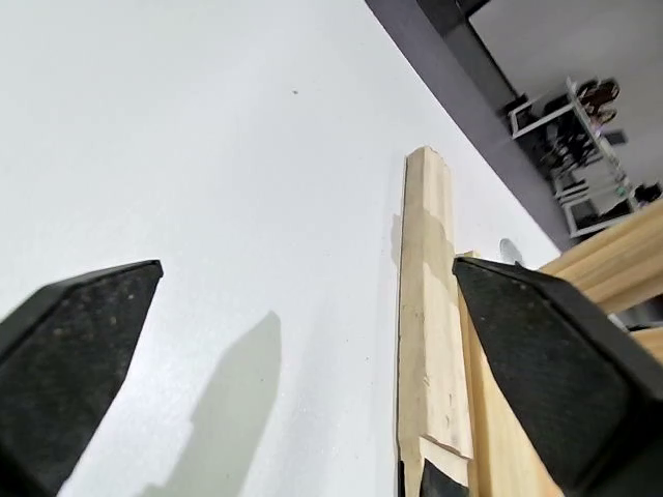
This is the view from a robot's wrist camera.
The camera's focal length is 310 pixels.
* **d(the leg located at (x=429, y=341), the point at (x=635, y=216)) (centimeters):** 12.5
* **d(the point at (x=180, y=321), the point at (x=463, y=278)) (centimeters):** 9.8
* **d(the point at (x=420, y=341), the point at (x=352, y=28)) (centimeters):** 28.5
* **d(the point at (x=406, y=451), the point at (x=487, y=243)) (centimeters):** 23.1
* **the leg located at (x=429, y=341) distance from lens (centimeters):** 17.2
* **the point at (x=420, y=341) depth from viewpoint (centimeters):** 17.2
